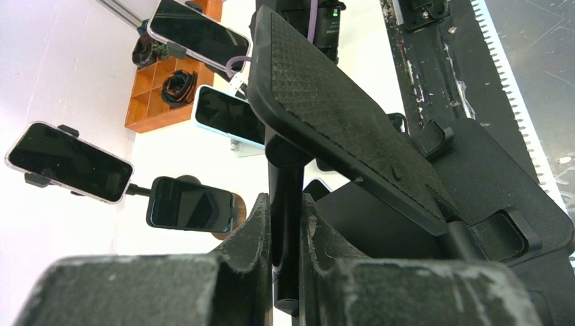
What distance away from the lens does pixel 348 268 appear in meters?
0.03

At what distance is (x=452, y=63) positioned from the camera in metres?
0.45

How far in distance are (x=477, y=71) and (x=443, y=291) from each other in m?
0.49

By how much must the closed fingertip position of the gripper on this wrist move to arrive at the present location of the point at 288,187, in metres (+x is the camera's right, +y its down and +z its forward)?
(0.001, -0.011, -0.054)

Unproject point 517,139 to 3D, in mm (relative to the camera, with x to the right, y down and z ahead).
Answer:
(294, -32, 378)

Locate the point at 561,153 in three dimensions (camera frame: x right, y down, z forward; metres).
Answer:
(0.327, -0.013, 0.353)

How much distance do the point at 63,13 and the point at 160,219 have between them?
67.9 centimetres

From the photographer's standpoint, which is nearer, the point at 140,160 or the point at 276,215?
the point at 276,215

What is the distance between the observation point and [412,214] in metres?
0.08

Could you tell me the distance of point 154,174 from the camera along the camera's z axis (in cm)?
72.7

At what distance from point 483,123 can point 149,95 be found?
2.435ft

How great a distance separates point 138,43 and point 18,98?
325 mm

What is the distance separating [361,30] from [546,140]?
34.8cm

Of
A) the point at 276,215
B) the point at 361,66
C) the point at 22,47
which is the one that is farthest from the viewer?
the point at 22,47

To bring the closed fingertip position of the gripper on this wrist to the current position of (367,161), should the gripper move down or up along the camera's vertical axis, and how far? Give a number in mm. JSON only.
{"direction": "up", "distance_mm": 19}

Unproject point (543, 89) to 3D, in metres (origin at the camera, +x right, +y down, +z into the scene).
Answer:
(0.330, -0.097, 0.381)

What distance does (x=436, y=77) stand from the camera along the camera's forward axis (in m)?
0.46

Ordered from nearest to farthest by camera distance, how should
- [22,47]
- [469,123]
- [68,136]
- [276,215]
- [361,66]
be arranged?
1. [276,215]
2. [469,123]
3. [68,136]
4. [361,66]
5. [22,47]

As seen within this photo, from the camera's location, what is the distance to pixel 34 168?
1.286ft

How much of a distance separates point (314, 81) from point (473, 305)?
0.06 metres

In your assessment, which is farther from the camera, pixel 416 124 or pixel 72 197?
pixel 72 197

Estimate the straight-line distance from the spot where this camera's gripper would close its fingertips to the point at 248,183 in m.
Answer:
0.43

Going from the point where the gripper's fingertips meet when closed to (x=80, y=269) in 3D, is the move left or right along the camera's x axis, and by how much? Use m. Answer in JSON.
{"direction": "left", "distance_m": 0.023}

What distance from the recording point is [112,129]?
0.77m

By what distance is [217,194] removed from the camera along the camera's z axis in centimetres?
50.6

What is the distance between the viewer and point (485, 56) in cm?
42.7
